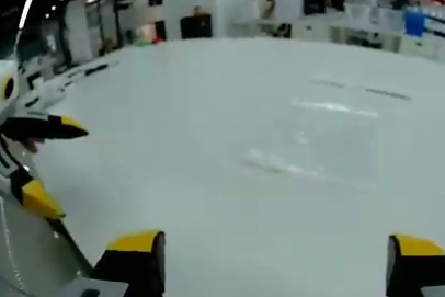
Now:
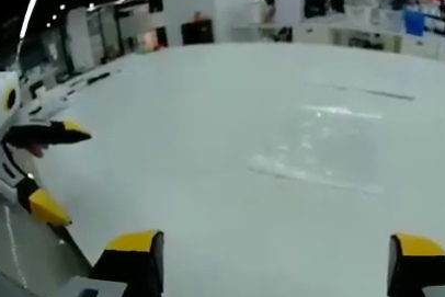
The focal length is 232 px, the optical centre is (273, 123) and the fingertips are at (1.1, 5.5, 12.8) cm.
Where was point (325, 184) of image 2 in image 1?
[320, 181]
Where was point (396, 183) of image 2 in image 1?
[391, 182]
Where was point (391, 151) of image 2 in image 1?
[387, 150]
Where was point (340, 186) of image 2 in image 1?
[335, 183]
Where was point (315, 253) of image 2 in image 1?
[309, 250]
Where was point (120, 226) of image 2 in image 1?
[117, 221]
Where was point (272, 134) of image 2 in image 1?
[268, 129]
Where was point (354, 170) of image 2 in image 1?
[350, 167]
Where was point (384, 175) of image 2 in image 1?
[379, 173]
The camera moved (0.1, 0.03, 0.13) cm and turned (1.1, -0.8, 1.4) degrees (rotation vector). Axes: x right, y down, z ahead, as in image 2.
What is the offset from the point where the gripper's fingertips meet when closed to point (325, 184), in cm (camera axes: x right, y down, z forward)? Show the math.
In image 1: (320, 181)
Lens distortion: small
Corrected for the turn = (320, 181) rotated by (-1.1, 0.8, -1.4) degrees = (325, 185)
Shift in y = 185 − 184 = 1 px, too small to triangulate
Depth by eye ≈ 26.9 cm
Right of the camera ≈ 6.2 cm
Down from the camera ≈ 7.5 cm
Offset = (right, down, depth) − fingertips = (6.2, 7.5, 26.9) − (1.1, 5.5, 12.8) = (5.1, 2.0, 14.1) cm
Between the fingers? no
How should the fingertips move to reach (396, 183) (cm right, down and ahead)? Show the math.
In image 1: (391, 182)
Lens distortion: too large to triangulate
Depth by eye ≈ 25.8 cm
Right of the camera ≈ 15.5 cm
Down from the camera ≈ 7.7 cm
Offset = (right, down, depth) − fingertips = (15.5, 7.7, 25.8) − (1.1, 5.5, 12.8) = (14.4, 2.2, 13.0) cm
Between the fingers? no
